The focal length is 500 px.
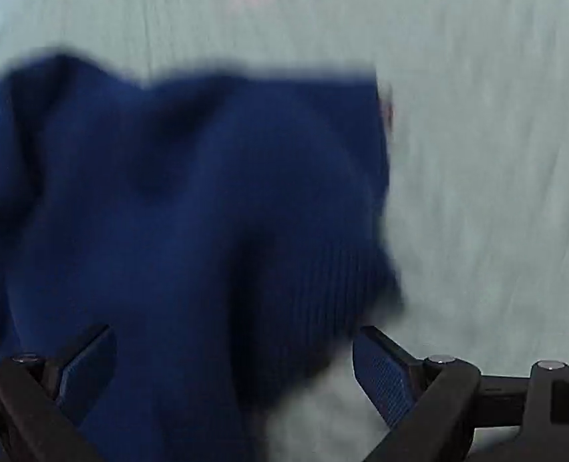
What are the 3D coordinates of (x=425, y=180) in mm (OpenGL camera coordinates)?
(59, 21, -203)

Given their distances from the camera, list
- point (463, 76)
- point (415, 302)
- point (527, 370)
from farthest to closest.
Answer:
1. point (463, 76)
2. point (415, 302)
3. point (527, 370)

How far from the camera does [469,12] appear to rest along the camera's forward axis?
233 millimetres

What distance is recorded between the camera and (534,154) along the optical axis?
187 millimetres

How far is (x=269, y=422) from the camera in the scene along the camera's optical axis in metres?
0.176

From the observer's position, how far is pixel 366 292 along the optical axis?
168 mm

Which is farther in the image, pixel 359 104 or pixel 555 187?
pixel 359 104

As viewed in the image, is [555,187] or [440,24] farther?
[440,24]

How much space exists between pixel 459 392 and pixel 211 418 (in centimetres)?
9.5

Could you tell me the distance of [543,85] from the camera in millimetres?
198

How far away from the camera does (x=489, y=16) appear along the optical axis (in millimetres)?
226

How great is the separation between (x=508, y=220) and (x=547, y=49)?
0.094m

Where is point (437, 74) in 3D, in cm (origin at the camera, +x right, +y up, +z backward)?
(7.5, 7.4, -22.3)

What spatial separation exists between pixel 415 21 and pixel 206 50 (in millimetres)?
138

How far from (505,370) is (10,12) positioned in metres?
0.679

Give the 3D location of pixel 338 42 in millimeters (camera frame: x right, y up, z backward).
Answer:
(31, 103, -260)

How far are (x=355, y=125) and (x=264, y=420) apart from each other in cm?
13.0

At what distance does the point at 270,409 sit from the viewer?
0.176 metres

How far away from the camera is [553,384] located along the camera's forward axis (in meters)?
0.081

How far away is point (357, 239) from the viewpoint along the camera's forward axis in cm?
16.7

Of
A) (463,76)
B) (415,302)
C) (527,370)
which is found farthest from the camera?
(463,76)

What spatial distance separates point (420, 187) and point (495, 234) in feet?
0.126
